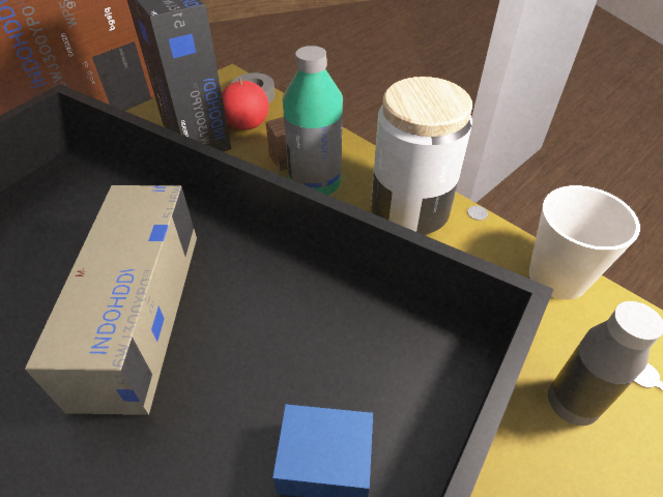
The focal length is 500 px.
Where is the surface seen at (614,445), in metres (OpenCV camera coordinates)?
(0.222, 0.155, 0.395)

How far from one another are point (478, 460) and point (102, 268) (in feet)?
1.048

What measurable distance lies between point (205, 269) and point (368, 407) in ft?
0.707

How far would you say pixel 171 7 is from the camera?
0.510m

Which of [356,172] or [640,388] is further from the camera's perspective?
[356,172]

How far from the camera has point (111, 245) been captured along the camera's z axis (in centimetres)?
43.2

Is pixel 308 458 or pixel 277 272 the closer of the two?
pixel 308 458

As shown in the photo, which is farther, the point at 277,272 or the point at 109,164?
the point at 109,164

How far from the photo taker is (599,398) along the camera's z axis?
1.216 ft

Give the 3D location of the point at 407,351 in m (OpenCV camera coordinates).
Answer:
(0.068, 0.092, 0.448)

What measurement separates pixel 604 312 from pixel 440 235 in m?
0.174

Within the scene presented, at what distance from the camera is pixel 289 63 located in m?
2.596

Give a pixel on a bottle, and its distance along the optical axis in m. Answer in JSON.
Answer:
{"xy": [313, 123], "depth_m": 0.514}

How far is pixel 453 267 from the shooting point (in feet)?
1.417

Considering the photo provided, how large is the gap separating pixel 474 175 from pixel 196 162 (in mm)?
1373

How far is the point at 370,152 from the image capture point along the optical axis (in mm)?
646

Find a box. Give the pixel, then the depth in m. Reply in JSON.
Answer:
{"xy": [182, 67], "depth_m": 0.546}

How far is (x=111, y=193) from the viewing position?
47.7 centimetres

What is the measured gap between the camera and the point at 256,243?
0.535 meters

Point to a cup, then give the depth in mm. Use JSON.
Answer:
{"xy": [583, 225], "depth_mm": 491}

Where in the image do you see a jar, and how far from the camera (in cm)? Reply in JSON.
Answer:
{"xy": [420, 151], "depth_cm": 45.9}
